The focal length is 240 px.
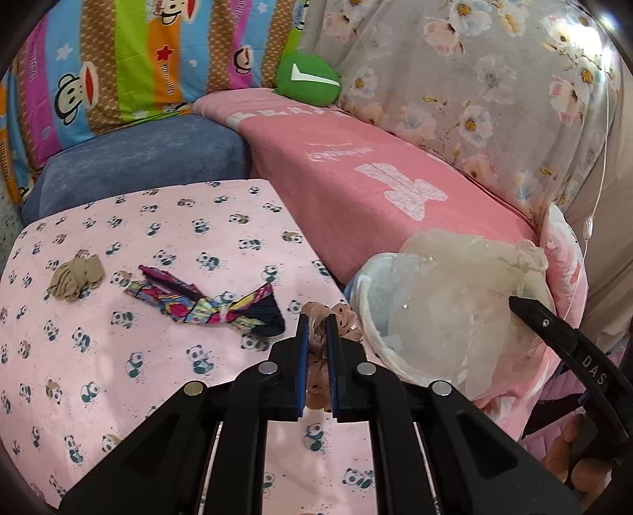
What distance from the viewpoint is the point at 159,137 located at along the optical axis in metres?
0.619

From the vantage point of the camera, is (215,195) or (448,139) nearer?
(215,195)

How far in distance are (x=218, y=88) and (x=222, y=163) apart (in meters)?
0.486

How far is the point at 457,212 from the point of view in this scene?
59.6cm

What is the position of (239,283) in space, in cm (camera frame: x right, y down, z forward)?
(-10.7, 3.6, 32.3)

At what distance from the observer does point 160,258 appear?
12.15 inches

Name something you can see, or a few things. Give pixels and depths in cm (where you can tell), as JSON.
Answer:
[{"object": "knotted tan stocking", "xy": [77, 277]}, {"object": "green cushion", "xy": [309, 79], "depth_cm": 99.7}, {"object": "multicoloured cloth strip", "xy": [210, 305], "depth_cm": 25.6}, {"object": "pink blanket", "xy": [376, 186], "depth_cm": 53.7}, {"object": "bin", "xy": [364, 301], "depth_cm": 33.5}]

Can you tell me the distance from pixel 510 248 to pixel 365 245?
0.403m

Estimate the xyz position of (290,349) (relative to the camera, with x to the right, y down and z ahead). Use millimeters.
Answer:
(-10, 35, 87)

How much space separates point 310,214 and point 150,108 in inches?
31.33

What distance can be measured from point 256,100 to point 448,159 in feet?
2.913

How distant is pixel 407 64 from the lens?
769 millimetres

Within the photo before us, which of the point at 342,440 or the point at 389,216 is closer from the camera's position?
the point at 342,440

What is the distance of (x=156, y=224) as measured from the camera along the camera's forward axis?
349mm

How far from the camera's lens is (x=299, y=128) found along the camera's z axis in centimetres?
72.1

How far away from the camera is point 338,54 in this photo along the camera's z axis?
37.58 inches

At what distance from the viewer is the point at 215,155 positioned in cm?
67.2

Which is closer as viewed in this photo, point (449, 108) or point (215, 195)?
point (215, 195)
